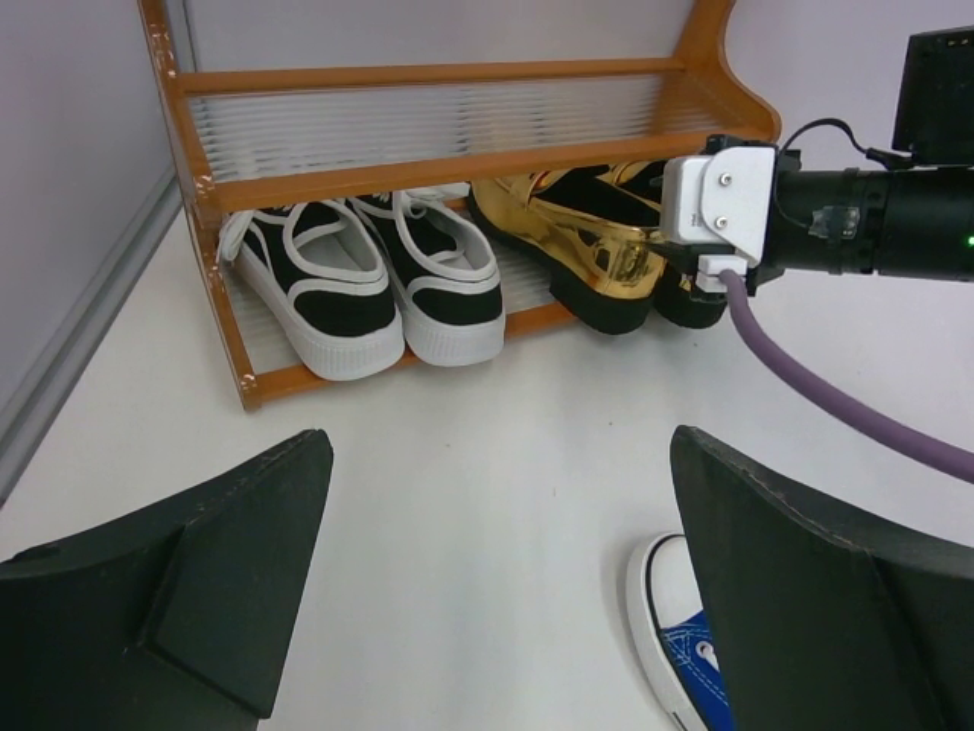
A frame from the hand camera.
Q: From the camera's view, is it false that the sneaker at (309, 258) is to the right of the gripper?
A: Yes.
Q: From the wrist camera's view, if the gripper slides right, is it moving away from or toward the sneaker?
A: Away from.
Q: Which gripper side, right or left, should face the ribbed white sole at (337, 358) for a sideways push, as the camera sees it?
A: Left.
Q: Suppose the ribbed white sole moved straight down the image without any sideways drift. Would it end up in the right half of the frame?
A: No.
